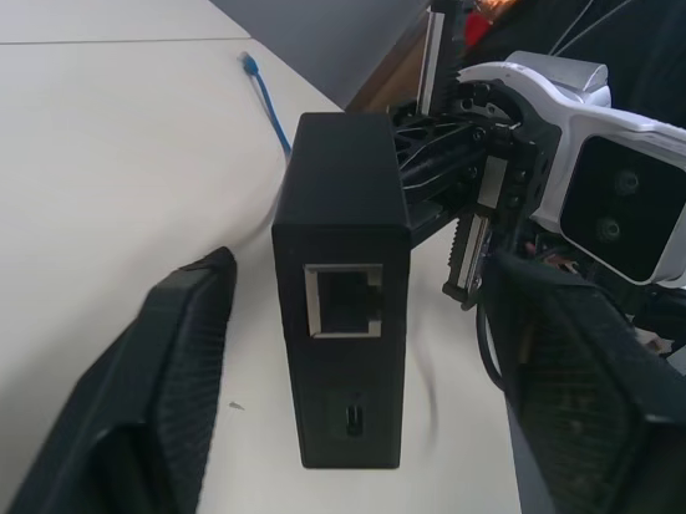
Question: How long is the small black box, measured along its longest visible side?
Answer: At its longest, the small black box measures roughly 8.2 centimeters.

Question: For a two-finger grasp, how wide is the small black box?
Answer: For the small black box, the width is 2.2 centimeters.

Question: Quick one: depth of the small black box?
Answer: Measured from the camera, the small black box is 8.1 centimeters away.

